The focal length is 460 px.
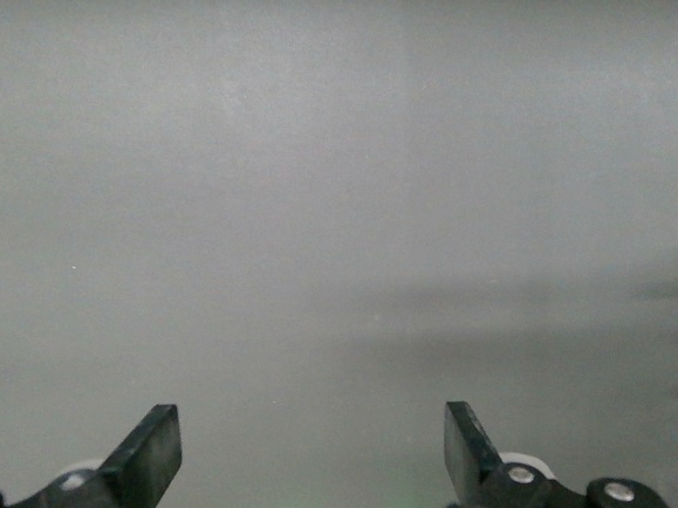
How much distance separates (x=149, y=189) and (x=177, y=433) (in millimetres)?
472

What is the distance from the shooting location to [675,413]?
0.61m

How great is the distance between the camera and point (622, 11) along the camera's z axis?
1.711ft

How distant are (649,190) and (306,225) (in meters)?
0.43

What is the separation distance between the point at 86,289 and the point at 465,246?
493 millimetres

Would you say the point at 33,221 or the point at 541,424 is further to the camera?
the point at 541,424

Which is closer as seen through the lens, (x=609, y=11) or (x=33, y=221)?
(x=609, y=11)

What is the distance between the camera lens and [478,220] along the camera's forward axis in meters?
0.57

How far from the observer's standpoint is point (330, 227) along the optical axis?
0.57 m

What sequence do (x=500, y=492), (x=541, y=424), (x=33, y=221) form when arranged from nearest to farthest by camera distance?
(x=500, y=492) → (x=33, y=221) → (x=541, y=424)

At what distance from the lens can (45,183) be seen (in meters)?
0.56

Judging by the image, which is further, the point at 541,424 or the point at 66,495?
the point at 541,424

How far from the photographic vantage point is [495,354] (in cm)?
59.8

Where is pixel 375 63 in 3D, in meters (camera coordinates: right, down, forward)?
(0.043, -0.224, 0.536)

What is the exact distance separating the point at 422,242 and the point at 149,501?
0.48 m

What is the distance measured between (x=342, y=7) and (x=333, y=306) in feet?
1.18

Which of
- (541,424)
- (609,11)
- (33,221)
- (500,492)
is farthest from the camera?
(541,424)

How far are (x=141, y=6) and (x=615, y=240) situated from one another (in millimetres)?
641

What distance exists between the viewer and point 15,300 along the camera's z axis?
0.59 metres

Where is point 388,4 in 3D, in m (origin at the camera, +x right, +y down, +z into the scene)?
(0.057, -0.288, 0.524)

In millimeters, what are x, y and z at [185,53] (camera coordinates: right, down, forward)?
(-181, -236, 536)

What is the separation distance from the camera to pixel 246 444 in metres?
0.63

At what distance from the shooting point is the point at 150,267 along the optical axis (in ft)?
1.91
